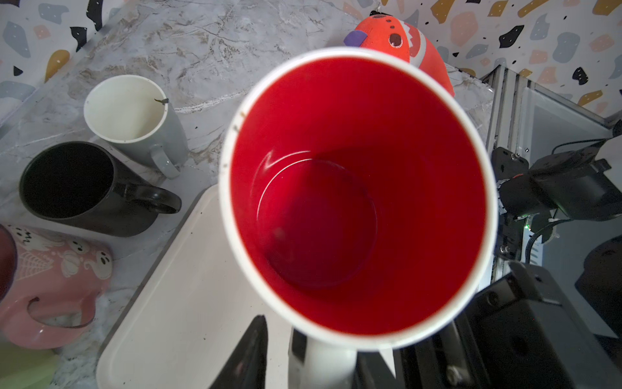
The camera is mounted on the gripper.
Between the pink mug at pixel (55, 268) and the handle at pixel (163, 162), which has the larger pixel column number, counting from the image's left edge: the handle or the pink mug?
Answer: the handle
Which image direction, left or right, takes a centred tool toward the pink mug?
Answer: left
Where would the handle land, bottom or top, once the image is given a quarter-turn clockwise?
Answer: top
